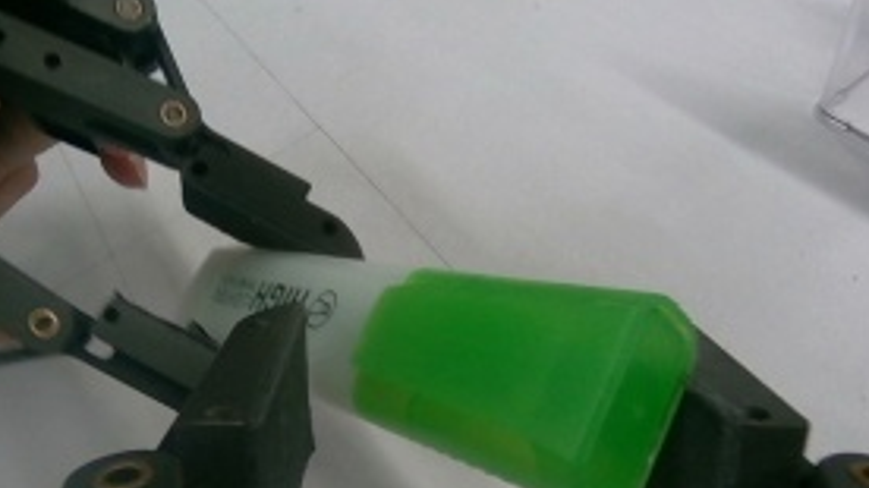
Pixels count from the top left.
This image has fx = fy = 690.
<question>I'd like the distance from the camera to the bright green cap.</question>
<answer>About 8.0cm</answer>
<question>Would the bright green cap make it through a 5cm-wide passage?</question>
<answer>Yes</answer>
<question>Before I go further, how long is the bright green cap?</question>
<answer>About 4.1cm</answer>
